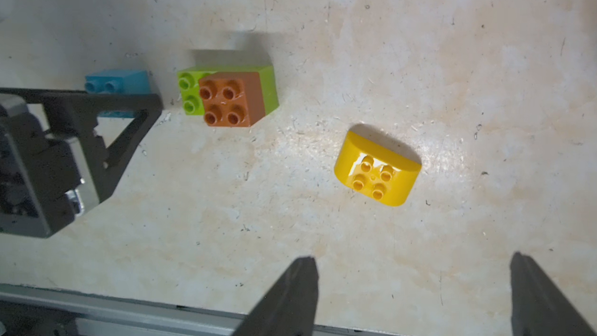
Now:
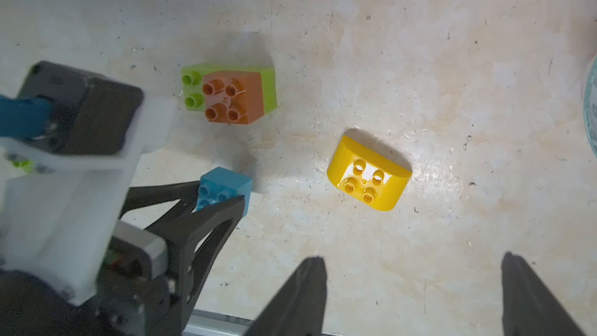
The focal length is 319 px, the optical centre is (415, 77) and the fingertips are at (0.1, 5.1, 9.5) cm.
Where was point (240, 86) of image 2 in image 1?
[238, 87]
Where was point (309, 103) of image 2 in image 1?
[311, 100]
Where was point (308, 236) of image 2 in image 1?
[319, 234]
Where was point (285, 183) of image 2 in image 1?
[292, 182]
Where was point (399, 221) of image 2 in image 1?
[410, 215]
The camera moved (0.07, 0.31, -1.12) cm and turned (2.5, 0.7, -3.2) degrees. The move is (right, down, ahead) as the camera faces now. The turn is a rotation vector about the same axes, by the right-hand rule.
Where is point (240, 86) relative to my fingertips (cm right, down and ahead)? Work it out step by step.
In image 1: (238, 87)
Lens distortion: small
With the camera's turn undone = (238, 87) rotated by (-2.5, -0.7, 3.2) degrees = (232, 91)
Shift in x = 232 − 240 = -8 px, too small to triangulate
Estimated depth ≈ 21.2 cm
Right of the camera = (x − centre x) × depth / focal length = (240 − 415) × 21.2 / 319 = -11.6 cm
Down from the camera = (y − centre y) × depth / focal length = (86 − 77) × 21.2 / 319 = 0.6 cm
From the fingertips = (right, down, depth) − fingertips = (-11.6, 0.6, 21.2) − (0.1, 5.1, 9.5) = (-11.7, -4.5, 11.7) cm
If I closed now, would that point be between the fingertips? no
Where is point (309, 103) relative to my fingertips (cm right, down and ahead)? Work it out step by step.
In image 1: (311, 100)
Lens distortion: small
With the camera's turn undone = (311, 100) rotated by (-2.5, -0.7, 3.2) degrees = (305, 108)
Shift in y = 108 − 103 = 5 px, too small to triangulate
Estimated depth ≈ 25.3 cm
Right of the camera ≈ -8.4 cm
Down from the camera ≈ 1.9 cm
From the fingertips = (right, down, depth) − fingertips = (-8.4, 1.9, 25.3) − (0.1, 5.1, 9.5) = (-8.5, -3.2, 15.8) cm
If I closed now, would that point be between the fingertips? no
